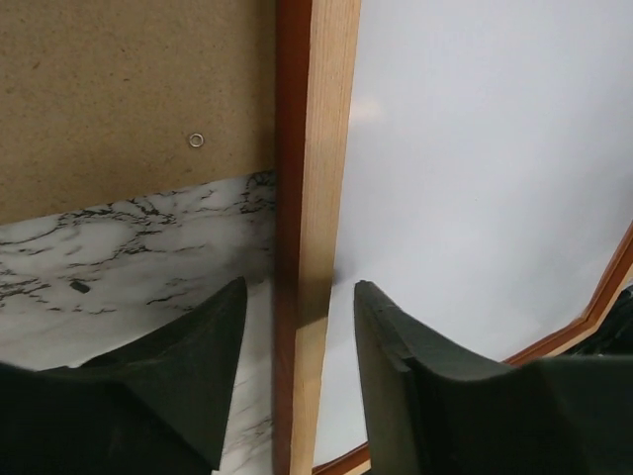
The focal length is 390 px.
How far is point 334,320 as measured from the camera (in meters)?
0.184

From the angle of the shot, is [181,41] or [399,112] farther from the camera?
[399,112]

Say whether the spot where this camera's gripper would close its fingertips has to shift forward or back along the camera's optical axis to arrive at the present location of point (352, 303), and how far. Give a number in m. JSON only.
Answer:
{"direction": "back", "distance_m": 0.034}

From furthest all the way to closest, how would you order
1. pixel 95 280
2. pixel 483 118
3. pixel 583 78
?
pixel 583 78 > pixel 483 118 > pixel 95 280

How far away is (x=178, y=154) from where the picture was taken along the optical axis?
11.2cm

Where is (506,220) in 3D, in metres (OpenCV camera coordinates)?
(0.108, -0.013, 0.221)

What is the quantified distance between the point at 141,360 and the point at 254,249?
7.3 centimetres

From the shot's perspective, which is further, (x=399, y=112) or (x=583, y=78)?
(x=583, y=78)

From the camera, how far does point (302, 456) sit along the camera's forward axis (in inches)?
7.85

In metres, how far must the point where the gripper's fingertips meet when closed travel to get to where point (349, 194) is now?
0.042

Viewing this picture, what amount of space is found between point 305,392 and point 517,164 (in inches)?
6.08

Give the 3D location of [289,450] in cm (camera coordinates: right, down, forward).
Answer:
(-1.5, 10.4, 19.2)

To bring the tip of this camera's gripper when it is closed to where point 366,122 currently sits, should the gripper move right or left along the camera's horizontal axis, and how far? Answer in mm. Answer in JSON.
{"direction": "right", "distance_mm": 23}

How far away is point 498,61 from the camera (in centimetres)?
15.5

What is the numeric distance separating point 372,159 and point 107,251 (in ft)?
0.318

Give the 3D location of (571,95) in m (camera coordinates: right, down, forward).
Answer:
(0.126, -0.074, 0.192)

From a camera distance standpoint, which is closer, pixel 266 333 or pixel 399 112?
pixel 399 112

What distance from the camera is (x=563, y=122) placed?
0.656 feet

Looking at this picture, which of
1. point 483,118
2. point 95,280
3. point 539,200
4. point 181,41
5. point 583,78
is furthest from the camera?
point 539,200

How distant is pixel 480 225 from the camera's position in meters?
0.210

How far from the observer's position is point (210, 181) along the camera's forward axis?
121 millimetres

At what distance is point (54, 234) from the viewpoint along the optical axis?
0.356 feet

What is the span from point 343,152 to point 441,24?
0.062 meters

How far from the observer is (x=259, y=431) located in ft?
0.674

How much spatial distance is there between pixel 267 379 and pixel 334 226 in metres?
0.097

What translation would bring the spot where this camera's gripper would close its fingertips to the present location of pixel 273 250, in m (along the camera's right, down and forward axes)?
(-0.011, -0.015, 0.001)
